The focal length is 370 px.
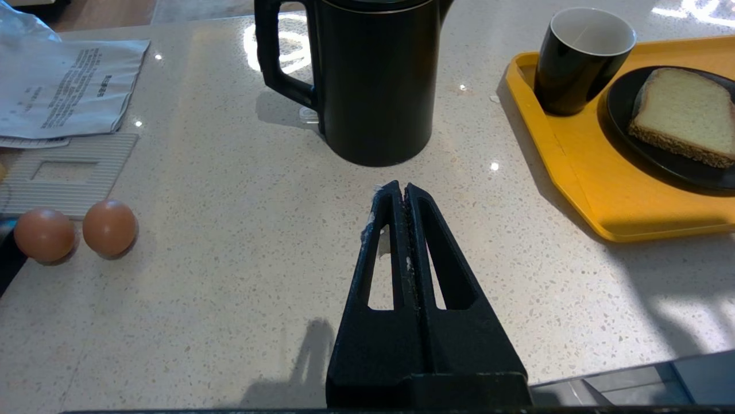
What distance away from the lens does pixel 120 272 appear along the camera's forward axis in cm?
35.8

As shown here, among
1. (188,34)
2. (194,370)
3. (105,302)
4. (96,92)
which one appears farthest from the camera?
(188,34)

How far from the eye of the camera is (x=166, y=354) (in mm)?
317

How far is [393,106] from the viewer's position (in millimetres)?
358

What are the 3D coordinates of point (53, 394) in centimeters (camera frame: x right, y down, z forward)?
(-25.9, 15.2, 30.2)

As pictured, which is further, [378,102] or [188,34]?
[188,34]

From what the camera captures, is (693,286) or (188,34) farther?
(188,34)

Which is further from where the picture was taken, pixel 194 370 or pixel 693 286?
pixel 693 286

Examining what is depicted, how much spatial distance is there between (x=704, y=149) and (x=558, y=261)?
8.55 inches

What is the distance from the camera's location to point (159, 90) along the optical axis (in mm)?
496

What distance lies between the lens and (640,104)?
0.44 meters

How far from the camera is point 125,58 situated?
0.53 m

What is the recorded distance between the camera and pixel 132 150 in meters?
0.44

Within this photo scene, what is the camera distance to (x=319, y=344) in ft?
1.05

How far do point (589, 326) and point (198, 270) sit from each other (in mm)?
365

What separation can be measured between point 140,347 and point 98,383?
0.04 meters

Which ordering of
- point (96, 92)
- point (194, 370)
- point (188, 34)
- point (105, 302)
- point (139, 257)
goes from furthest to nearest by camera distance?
point (188, 34), point (96, 92), point (139, 257), point (105, 302), point (194, 370)

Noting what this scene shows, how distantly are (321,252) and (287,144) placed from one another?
152 millimetres

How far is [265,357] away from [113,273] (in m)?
0.18

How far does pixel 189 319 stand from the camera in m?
0.33

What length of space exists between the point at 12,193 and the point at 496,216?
531mm

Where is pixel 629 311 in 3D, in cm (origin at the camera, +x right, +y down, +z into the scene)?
(23.7, 9.2, 33.2)

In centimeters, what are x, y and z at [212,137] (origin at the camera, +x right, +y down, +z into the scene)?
(-18.9, -8.8, 44.9)
